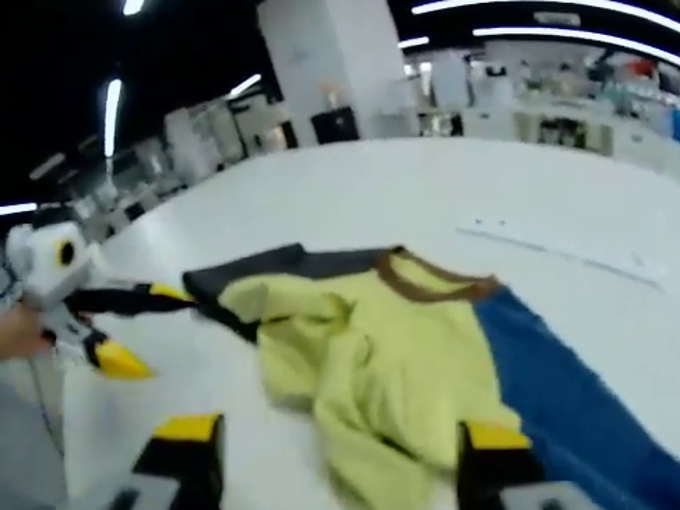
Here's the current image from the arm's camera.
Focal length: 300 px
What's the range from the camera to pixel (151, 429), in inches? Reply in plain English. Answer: The distance between the lens and pixel (151, 429) is 7.8 in.
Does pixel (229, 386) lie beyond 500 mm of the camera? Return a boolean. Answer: false
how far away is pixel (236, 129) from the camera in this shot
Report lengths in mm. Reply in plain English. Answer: Looking through the camera, pixel (236, 129) is about 5624 mm away.
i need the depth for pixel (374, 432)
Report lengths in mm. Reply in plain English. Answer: In this image, the depth of pixel (374, 432) is roughly 139 mm.
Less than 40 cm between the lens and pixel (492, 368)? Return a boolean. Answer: true
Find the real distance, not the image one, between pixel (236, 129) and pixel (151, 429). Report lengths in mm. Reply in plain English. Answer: In the real scene, pixel (236, 129) and pixel (151, 429) are separated by 6472 mm, point to point.
